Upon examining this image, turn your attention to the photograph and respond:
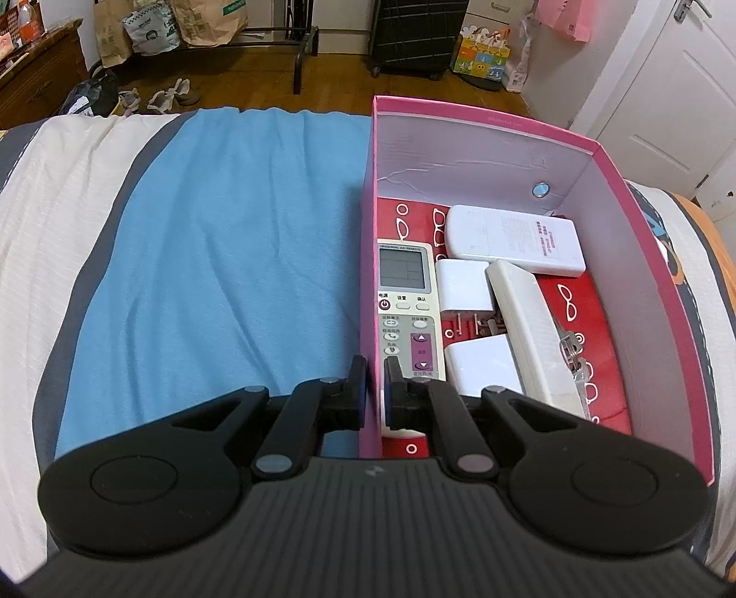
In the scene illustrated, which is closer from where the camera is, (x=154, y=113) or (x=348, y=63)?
(x=154, y=113)

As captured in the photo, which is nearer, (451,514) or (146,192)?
(451,514)

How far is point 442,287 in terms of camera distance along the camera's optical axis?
0.235 meters

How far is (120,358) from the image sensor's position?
194mm

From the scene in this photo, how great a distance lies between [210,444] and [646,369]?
0.884 ft

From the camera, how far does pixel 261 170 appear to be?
0.304 m

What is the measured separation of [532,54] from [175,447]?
1.805m

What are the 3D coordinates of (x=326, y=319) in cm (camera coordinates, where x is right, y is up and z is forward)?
(-3.2, -2.5, 23.8)

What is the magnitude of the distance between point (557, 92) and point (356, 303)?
1.433m

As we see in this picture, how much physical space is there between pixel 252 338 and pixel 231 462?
17.4 cm

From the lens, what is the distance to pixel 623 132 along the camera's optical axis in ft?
3.342

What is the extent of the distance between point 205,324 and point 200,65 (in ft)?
4.934

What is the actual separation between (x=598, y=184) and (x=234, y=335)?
1.039 feet

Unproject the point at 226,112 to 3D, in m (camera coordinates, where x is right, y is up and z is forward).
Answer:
(-0.180, 0.211, 0.356)

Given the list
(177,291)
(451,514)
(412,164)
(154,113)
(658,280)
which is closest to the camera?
(451,514)

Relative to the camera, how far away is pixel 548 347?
0.651ft

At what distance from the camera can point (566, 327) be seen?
0.232m

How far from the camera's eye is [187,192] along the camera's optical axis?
0.912ft

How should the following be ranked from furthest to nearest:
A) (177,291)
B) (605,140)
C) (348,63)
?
1. (348,63)
2. (605,140)
3. (177,291)

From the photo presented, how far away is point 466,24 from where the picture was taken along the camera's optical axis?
3.960 ft

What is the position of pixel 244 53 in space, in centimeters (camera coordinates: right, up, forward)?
(-58.9, 105.9, 123.6)

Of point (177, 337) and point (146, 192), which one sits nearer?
point (177, 337)

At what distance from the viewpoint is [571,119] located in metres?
1.075
